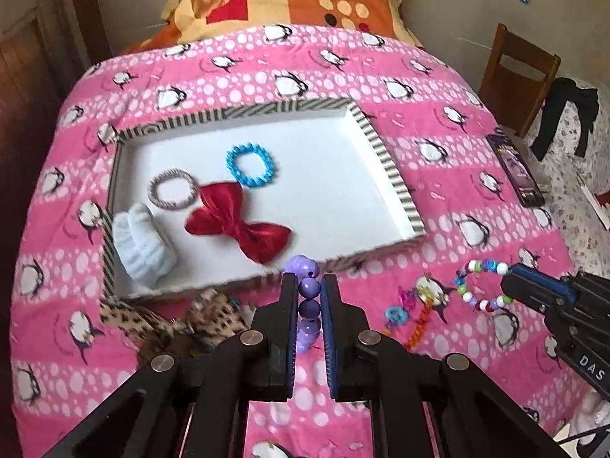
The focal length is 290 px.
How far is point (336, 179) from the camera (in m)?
0.35
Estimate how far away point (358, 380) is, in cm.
6.4
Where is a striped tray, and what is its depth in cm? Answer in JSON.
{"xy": [337, 189], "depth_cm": 34.7}
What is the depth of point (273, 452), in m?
0.19
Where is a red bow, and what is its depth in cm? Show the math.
Position in the image: (262, 241)
Edge pixels: (202, 203), (288, 240)
Apparent size = √((288 − 202)² + (240 − 203)²) = 94 px
Actual size ≈ 9.7 cm
Distance = focal length × actual size / apparent size = 290 × 9.7 / 94 = 29.9 cm
